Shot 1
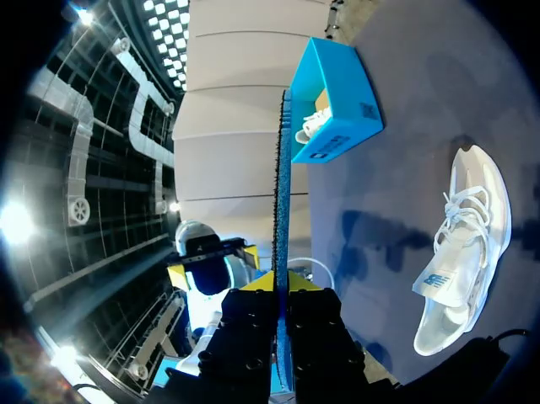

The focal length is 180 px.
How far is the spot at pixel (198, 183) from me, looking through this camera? 1.71 metres.
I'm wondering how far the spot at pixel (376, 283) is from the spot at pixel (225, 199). 1.68 metres.
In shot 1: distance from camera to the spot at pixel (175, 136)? 1.49 metres.
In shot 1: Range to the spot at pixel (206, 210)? 1.81 metres.
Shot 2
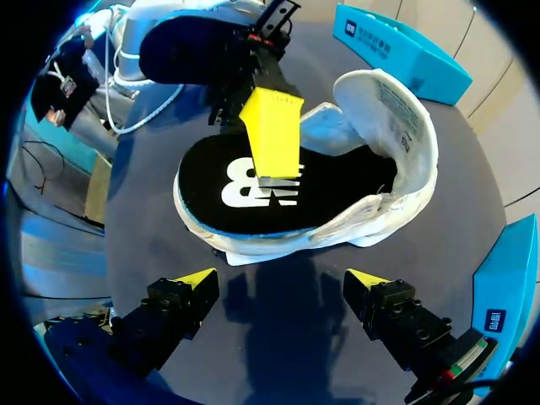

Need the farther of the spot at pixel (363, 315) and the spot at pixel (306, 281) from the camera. The spot at pixel (306, 281).
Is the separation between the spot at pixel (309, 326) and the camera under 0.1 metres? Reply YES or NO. NO.
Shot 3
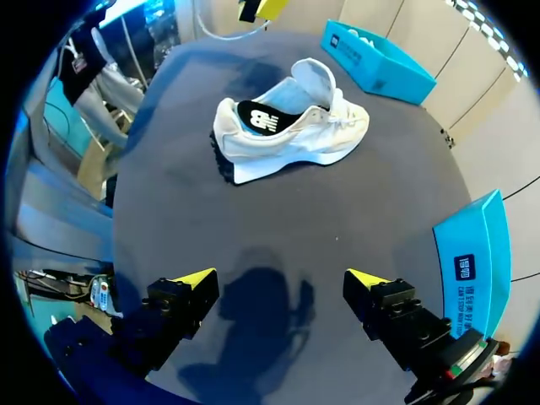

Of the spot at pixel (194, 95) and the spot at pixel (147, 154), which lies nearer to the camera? The spot at pixel (147, 154).
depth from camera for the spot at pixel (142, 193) 0.25 metres.
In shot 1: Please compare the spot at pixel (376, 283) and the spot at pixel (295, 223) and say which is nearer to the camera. The spot at pixel (376, 283).
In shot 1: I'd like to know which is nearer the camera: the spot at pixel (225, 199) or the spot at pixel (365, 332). The spot at pixel (365, 332).
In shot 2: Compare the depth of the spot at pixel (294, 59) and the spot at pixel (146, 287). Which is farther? The spot at pixel (294, 59).
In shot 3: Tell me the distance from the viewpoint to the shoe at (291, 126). 0.20 metres.
